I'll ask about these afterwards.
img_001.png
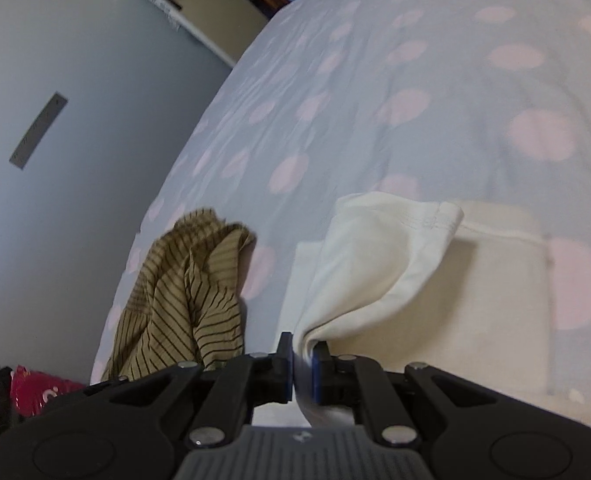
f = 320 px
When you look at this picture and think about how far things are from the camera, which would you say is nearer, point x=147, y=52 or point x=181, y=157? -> I'd say point x=181, y=157.
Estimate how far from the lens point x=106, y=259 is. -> 1.41 metres.
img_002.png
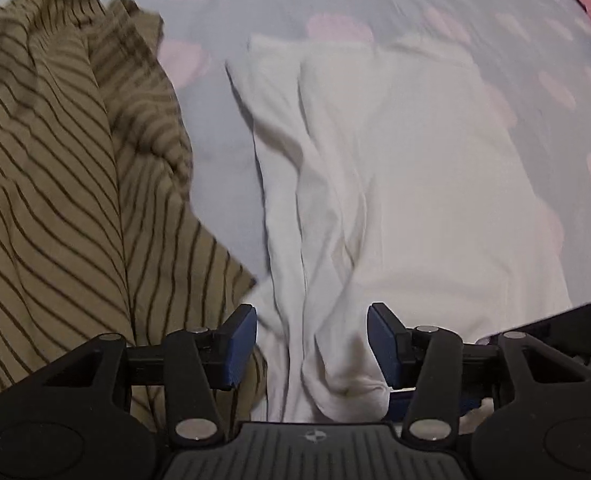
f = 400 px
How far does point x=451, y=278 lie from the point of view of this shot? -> Close to 0.27 metres.
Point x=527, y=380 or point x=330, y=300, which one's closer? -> Pretty sure it's point x=527, y=380.
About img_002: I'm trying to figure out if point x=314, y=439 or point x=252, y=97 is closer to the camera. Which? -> Point x=314, y=439 is closest.
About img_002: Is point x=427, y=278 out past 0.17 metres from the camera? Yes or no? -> Yes
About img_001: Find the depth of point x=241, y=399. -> It's roughly 0.07 metres from the lens.
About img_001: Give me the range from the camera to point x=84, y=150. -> Close to 1.32 metres.
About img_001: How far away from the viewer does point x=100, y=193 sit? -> It's 1.39 metres away.
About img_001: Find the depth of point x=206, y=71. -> Roughly 1.76 metres from the viewpoint.
